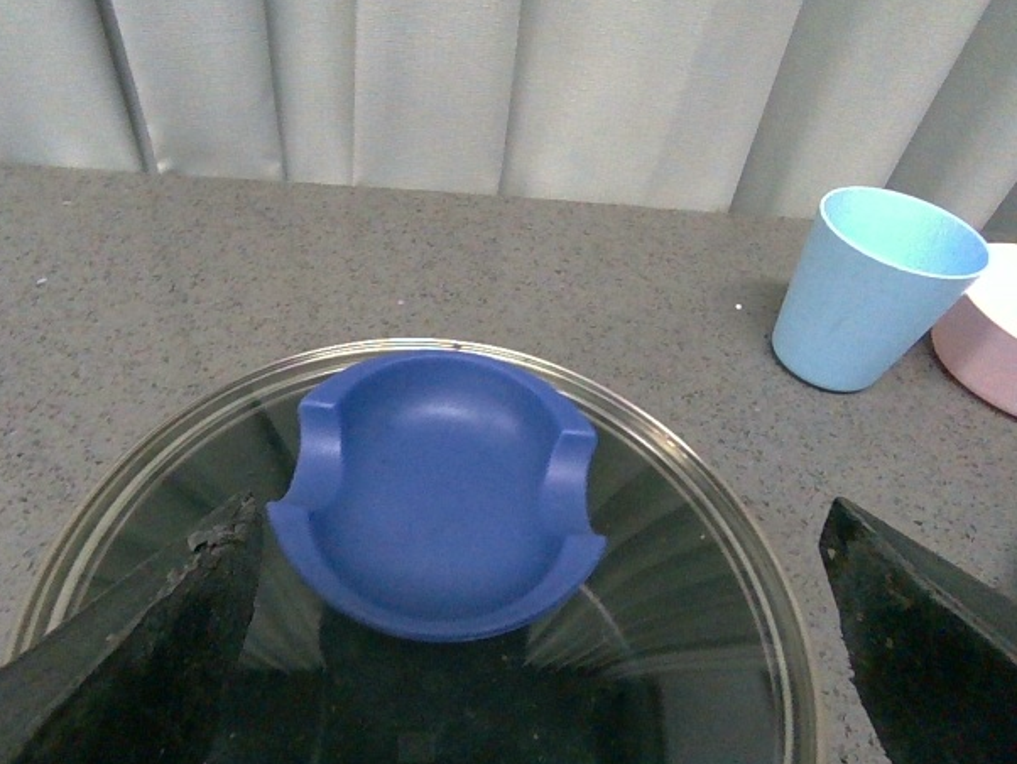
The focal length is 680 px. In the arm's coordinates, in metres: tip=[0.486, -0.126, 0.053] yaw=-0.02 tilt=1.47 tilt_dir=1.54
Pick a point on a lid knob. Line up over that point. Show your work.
Lid knob: at (435, 497)
Spot straight below the gripper: (532, 570)
Offset right in the picture ≈ -0.016 m
Offset up in the picture ≈ 0.017 m
Picture right, in the arm's axes = (cos(yaw), sin(yaw)) = (cos(-0.02), sin(-0.02)) = (1.000, -0.020)
Picture up, in the arm's axes = (-sin(yaw), cos(yaw)) = (0.020, 1.000)
Move = offset right * picture right + offset up * picture up = -0.016 * (1.000, -0.020) + 0.017 * (0.020, 1.000) = (-0.016, 0.017) m
Target = tip + move = (0.486, -0.126) + (-0.016, 0.017) = (0.470, -0.109) m
Length of the move = sqrt((-0.016)^2 + 0.017^2) = 0.023 m
Lined up to begin with (within 0.02 m)? 0.023 >= 0.02, so no
